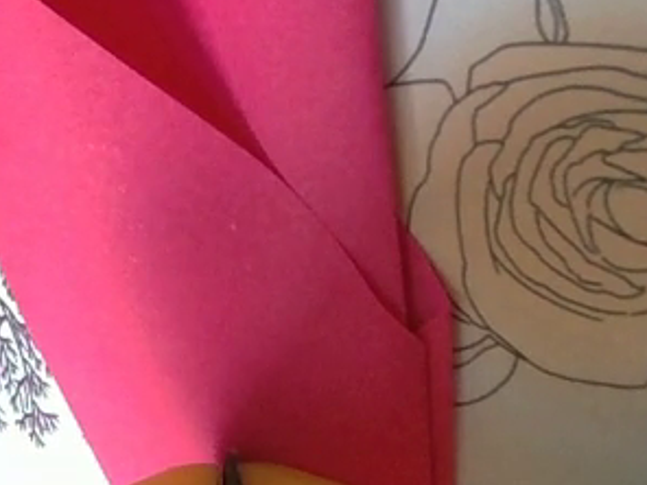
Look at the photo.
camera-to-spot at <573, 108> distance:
6.2cm
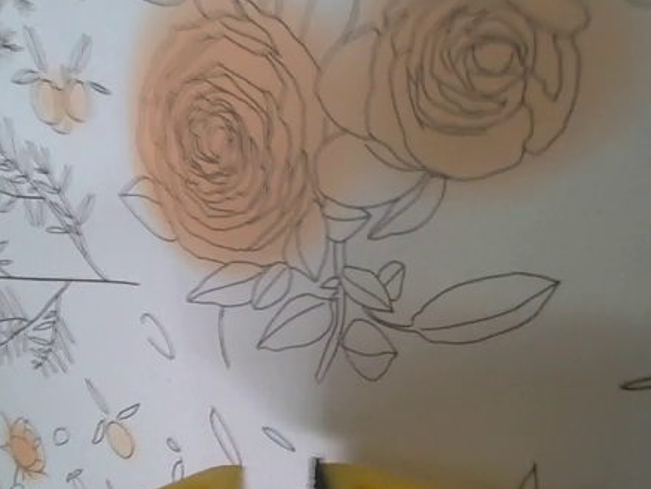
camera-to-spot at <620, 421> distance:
7.4cm
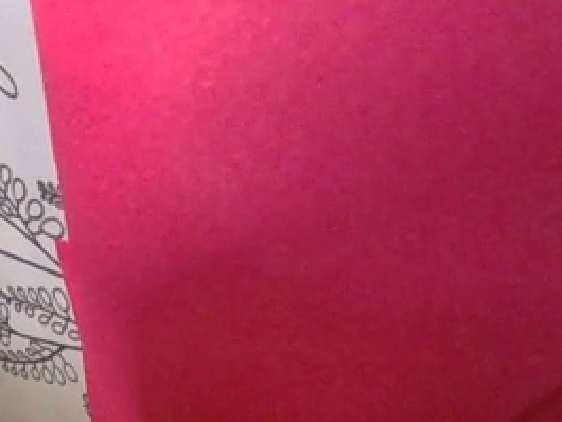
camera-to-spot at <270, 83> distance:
6.3cm
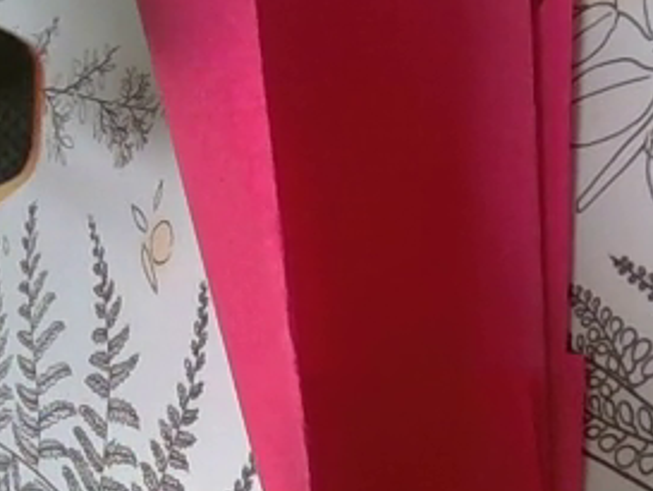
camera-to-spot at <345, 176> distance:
10.4cm
